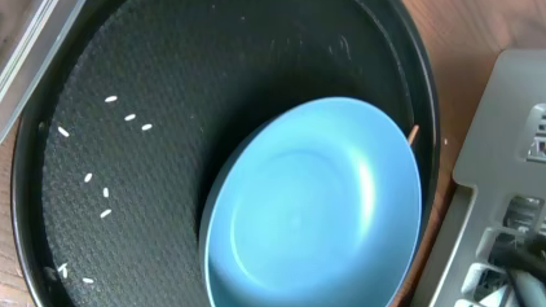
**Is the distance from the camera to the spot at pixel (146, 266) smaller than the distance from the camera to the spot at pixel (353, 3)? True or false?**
True

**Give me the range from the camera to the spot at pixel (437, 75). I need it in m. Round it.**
0.43 m

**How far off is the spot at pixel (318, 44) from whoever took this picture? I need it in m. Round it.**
0.33 m

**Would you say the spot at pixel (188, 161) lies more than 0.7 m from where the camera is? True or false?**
False

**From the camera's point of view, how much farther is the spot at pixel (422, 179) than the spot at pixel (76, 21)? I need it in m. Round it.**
0.19 m

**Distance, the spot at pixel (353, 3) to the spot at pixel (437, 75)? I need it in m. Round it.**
0.14 m

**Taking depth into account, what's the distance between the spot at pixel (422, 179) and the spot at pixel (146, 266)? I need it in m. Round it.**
0.28 m

